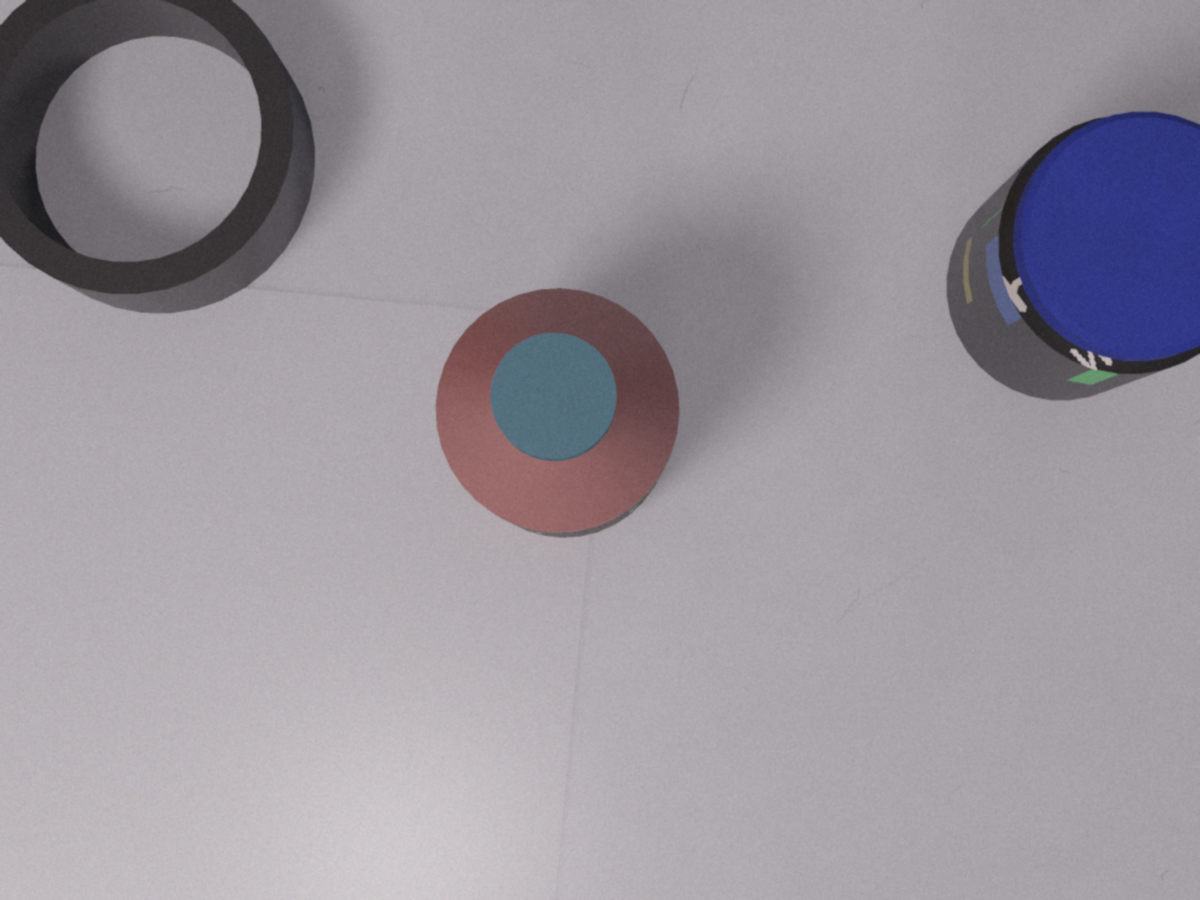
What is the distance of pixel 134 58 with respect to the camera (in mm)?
695

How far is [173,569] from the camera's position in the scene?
2.251 ft

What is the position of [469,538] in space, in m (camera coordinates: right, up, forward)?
(-0.039, -0.027, 0.686)

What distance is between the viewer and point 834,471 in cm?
68.8

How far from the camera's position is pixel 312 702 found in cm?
68.4

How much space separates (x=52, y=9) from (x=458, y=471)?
0.619 feet

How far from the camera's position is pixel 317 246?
2.271ft

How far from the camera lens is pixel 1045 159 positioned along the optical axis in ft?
1.90

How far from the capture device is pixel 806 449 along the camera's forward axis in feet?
2.26

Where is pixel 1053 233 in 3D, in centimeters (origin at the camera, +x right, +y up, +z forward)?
(11.5, 5.5, 57.5)

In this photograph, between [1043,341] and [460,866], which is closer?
[1043,341]

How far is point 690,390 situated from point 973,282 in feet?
0.32

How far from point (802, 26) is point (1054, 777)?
9.45 inches

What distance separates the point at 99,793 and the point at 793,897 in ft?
0.69

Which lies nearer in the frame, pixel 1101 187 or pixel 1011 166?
pixel 1101 187

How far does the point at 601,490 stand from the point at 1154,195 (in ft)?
0.52

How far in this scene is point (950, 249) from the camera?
0.69 metres

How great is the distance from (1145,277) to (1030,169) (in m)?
0.04

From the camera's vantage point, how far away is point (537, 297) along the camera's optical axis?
1.910 feet

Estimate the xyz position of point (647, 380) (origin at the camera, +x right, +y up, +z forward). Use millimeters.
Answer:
(12, 18, 573)
